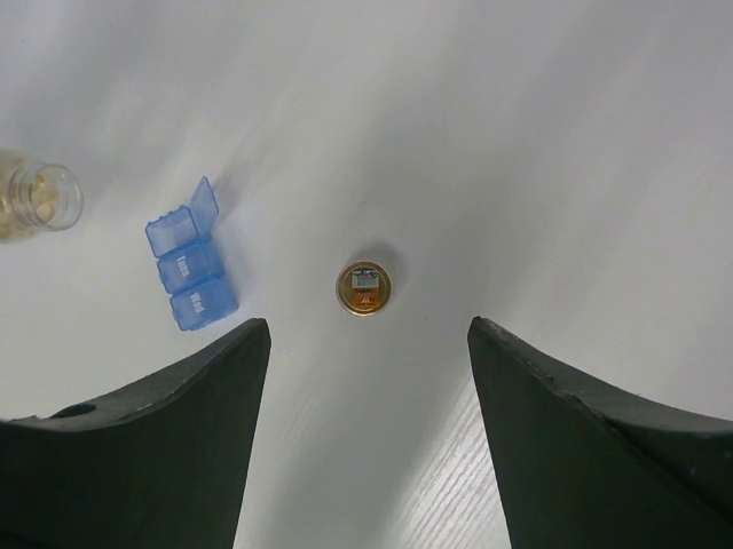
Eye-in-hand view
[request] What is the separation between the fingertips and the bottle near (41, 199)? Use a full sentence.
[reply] The distance separating the bottle near (41, 199) from the fingertips is 9.1 in.
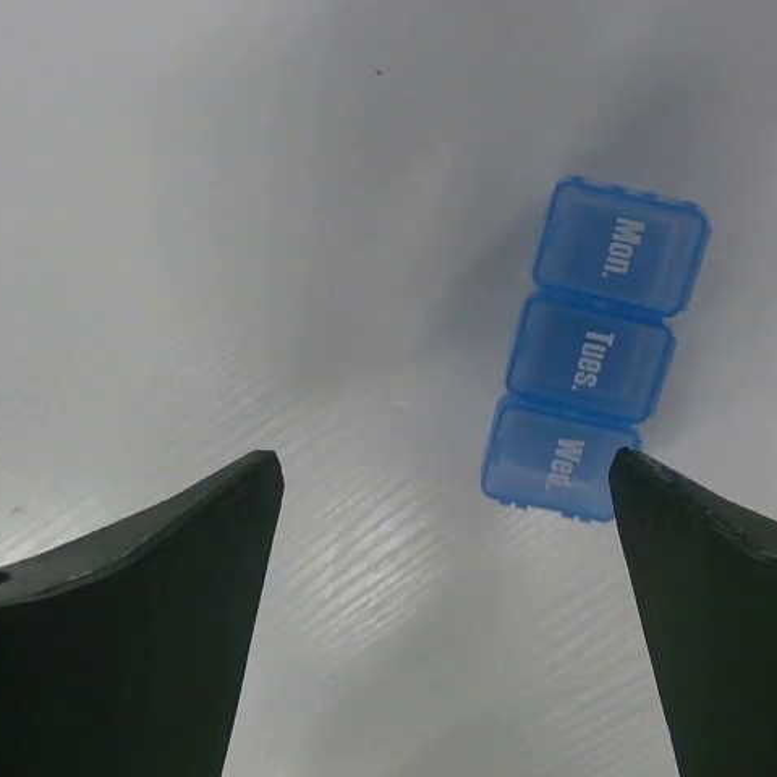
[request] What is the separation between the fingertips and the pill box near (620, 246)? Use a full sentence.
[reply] The distance separating the pill box near (620, 246) from the fingertips is 2.7 in.
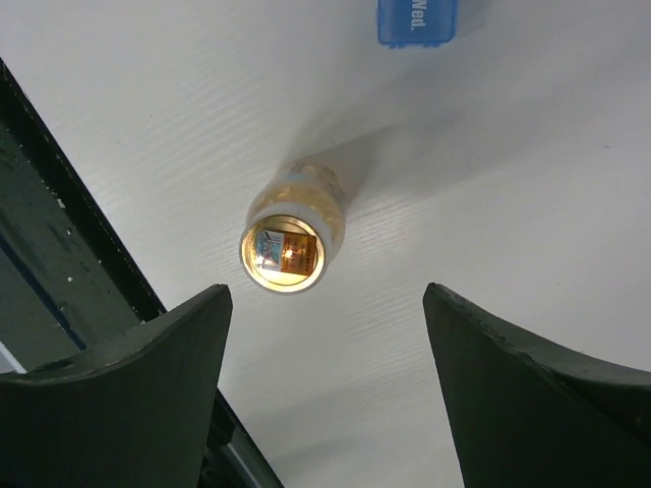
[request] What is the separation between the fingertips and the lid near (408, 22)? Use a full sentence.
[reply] The distance separating the lid near (408, 22) from the fingertips is 5.7 in.
